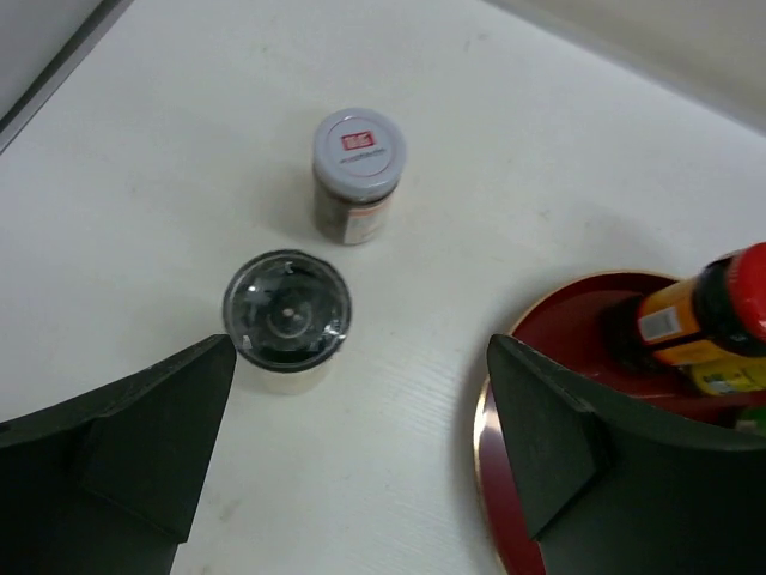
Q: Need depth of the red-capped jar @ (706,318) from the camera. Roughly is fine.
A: 0.29 meters
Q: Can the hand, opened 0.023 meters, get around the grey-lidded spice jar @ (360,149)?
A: No
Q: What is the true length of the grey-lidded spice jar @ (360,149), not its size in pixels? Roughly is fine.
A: 0.10 meters
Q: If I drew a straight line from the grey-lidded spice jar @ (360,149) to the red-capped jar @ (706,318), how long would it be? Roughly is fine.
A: 0.24 meters
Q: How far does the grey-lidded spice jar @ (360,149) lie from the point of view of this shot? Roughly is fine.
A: 0.30 meters
